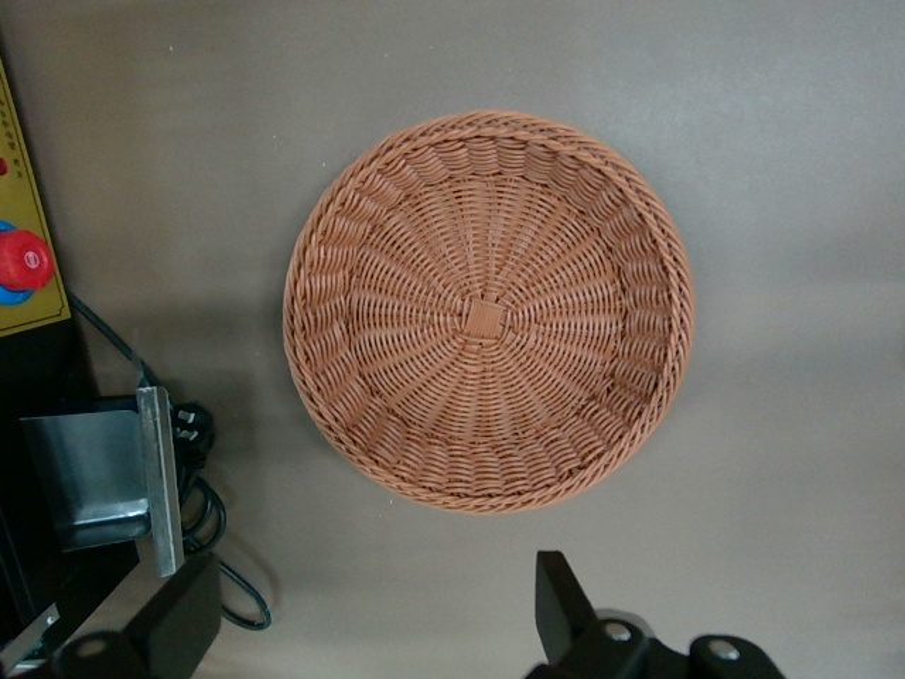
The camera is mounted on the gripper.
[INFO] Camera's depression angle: 76 deg
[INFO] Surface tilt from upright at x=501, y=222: 89 deg
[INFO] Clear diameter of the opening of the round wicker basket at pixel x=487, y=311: 27 cm
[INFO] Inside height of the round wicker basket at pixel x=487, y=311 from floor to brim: 4 cm
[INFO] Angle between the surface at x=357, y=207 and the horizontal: 60 deg
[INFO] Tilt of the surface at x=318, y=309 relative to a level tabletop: 58 deg
